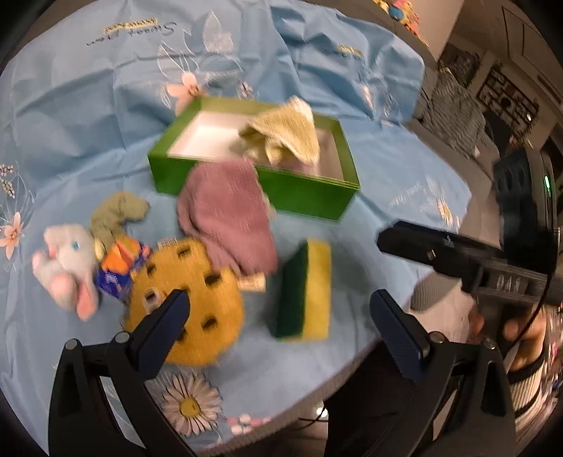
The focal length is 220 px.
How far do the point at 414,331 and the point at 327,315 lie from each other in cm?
10.1

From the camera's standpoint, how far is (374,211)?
1.164 feet

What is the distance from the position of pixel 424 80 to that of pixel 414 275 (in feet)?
3.77

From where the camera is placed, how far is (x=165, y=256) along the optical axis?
19.3 cm

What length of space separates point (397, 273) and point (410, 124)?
0.92m

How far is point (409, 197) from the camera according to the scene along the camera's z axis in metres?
0.39

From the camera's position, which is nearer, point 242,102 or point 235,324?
point 235,324

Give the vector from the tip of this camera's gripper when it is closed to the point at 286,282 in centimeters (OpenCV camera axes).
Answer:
(0.5, 2.0, 8.9)

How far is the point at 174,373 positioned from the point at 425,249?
23.3 cm

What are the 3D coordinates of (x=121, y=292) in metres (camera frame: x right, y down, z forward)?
(-0.165, 0.064, 0.168)

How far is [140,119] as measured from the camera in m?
0.29

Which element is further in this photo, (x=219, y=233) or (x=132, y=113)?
(x=132, y=113)

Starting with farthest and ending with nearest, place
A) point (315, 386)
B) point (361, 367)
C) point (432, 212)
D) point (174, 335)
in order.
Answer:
point (432, 212)
point (361, 367)
point (315, 386)
point (174, 335)

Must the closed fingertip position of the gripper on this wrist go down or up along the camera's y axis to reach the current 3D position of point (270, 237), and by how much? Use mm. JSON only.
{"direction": "up", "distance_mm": 27}

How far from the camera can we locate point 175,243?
20.5cm

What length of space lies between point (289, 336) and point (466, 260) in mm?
148

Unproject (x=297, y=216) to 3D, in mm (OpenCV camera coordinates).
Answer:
(20, -18, 295)

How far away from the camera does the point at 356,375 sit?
20.8cm

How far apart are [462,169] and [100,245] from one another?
1232 millimetres

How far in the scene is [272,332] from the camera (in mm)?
202

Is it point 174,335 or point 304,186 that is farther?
point 304,186

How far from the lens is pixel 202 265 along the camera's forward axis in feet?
0.61

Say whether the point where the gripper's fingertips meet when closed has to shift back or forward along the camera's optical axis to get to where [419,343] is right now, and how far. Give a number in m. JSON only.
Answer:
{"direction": "back", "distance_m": 0.070}

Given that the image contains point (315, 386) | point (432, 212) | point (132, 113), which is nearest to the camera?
point (315, 386)

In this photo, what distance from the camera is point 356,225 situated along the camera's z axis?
1.027 ft

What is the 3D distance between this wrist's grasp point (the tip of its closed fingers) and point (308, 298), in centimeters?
4.8

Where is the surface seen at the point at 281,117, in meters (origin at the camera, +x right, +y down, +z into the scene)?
(-0.001, -0.148, 0.257)
